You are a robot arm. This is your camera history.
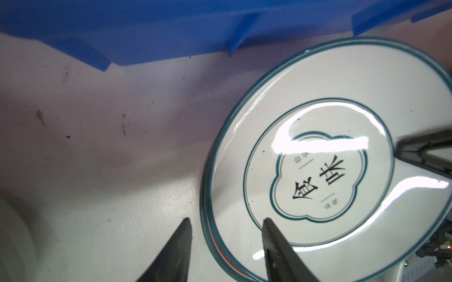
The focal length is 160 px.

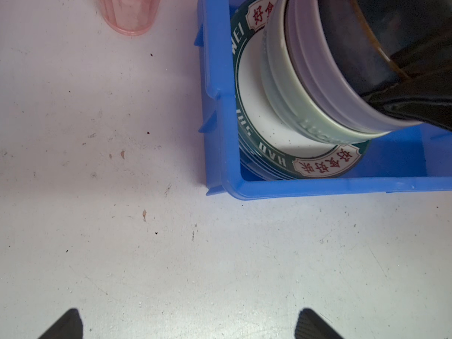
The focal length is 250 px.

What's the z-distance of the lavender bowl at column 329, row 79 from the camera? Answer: 19.1 centimetres.
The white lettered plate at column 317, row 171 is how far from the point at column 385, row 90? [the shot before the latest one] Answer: 7.2 centimetres.
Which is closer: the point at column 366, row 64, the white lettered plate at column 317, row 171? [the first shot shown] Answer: The point at column 366, row 64.
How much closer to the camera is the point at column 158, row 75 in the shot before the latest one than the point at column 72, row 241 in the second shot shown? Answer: 8.4 centimetres.
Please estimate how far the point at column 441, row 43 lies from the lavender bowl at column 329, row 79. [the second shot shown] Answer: 5.6 centimetres.
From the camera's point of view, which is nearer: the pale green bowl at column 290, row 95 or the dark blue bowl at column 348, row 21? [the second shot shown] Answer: The dark blue bowl.
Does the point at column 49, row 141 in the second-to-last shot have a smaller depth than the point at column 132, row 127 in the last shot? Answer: Yes.
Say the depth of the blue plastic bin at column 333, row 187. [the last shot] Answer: 21.8 centimetres.
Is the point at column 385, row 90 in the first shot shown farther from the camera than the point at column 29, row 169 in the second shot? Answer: No.
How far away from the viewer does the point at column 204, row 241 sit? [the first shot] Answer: 16.8 centimetres.
